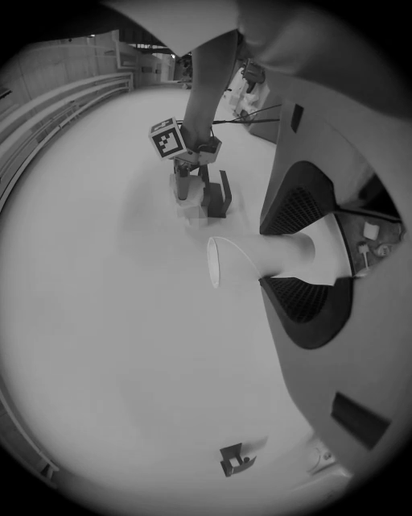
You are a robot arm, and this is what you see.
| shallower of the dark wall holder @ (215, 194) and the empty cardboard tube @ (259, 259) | The empty cardboard tube |
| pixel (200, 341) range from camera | 30.1 cm |
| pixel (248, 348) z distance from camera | 31.8 cm |
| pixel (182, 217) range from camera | 38.8 cm |
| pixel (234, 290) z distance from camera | 35.9 cm |
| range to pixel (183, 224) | 38.2 cm |
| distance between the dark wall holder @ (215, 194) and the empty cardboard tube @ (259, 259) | 40.6 cm |
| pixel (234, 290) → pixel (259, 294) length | 9.0 cm |
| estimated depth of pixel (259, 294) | 37.2 cm |
